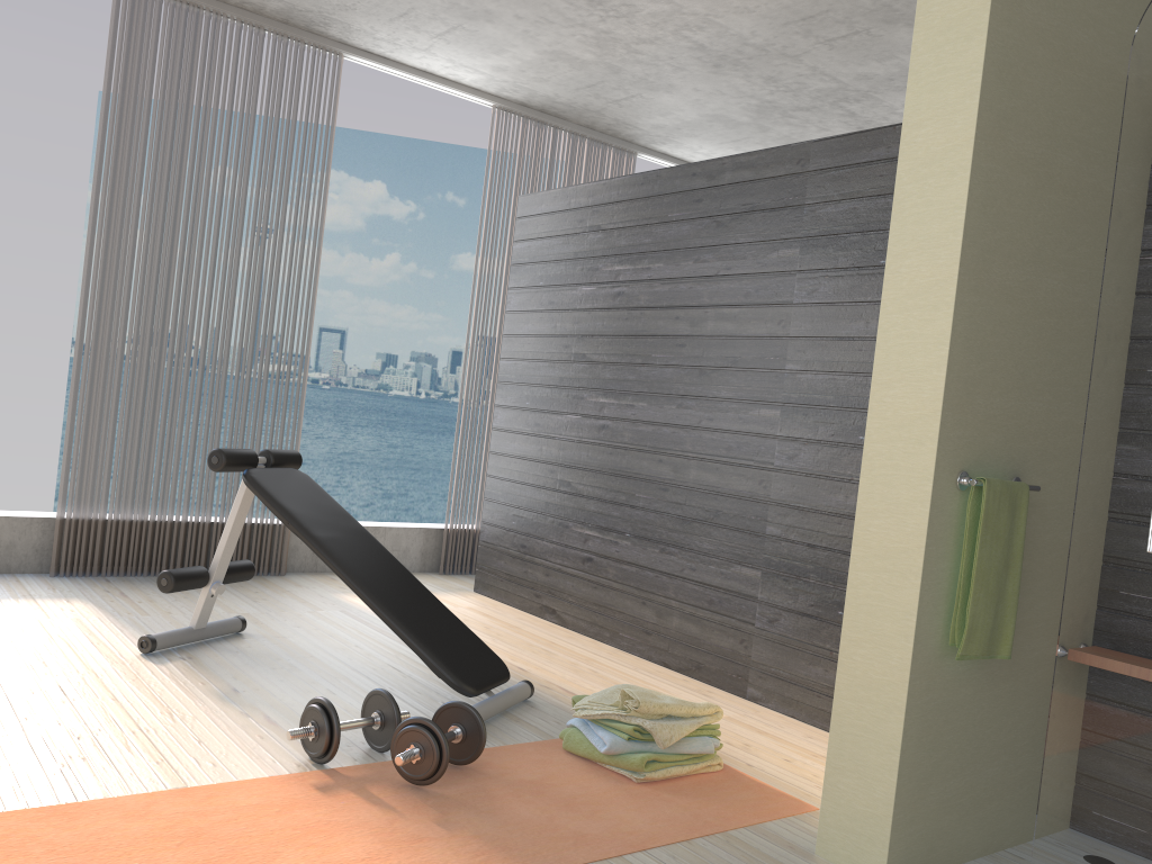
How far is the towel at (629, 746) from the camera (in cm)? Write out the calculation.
Edges: (566, 724), (718, 745)
Real size ~ 46.5 cm
Size in pixels = sqrt((718 - 566)**2 + (745 - 724)**2) = 153 px
Focal length ~ 1000 px
Depth = focal length * real size / size in pixels = 1000 * 46.5 / 153 = 303.9 cm
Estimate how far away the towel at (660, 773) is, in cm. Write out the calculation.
Edges: (604, 767), (722, 760)
Real size ~ 35.6 cm
Size in pixels = sqrt((722 - 604)**2 + (767 - 760)**2) = 118 px
Depth = focal length * real size / size in pixels = 1000 * 35.6 / 118 = 301.7 cm
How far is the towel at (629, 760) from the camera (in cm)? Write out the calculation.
Edges: (559, 733), (712, 761)
Real size ~ 46.7 cm
Size in pixels = sqrt((712 - 559)**2 + (761 - 733)**2) = 156 px
Depth = focal length * real size / size in pixels = 1000 * 46.7 / 156 = 299.4 cm
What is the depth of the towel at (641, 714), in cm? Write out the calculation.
Edges: (573, 697), (705, 726)
Real size ~ 41.4 cm
Size in pixels = sqrt((705 - 573)**2 + (726 - 697)**2) = 135 px
Depth = focal length * real size / size in pixels = 1000 * 41.4 / 135 = 306.7 cm
